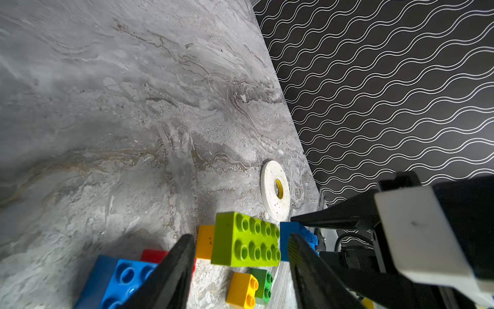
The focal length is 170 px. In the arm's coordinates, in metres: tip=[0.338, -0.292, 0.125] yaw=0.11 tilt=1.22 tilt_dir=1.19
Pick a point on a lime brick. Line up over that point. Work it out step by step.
Lime brick: at (246, 241)
Where the gripper would land: (144, 246)
Offset right in the picture ≈ 0.027 m
Offset up in the picture ≈ 0.002 m
Picture right, in the arm's axes = (cos(yaw), sin(yaw)) = (cos(0.11), sin(0.11)) = (0.994, 0.110)
Picture up, in the arm's axes = (-sin(yaw), cos(yaw)) = (-0.110, 0.994)
Move = offset right · picture right + offset up · picture up = 0.027 · (0.994, 0.110) + 0.002 · (-0.110, 0.994) = (0.027, 0.005) m
Target = tip + move = (0.338, -0.292) + (0.027, 0.005) = (0.365, -0.287) m
Distance to move = √(0.027² + 0.005²) = 0.027 m
Already lined up (within 0.02 m)? 0.027 ≥ 0.02, so no
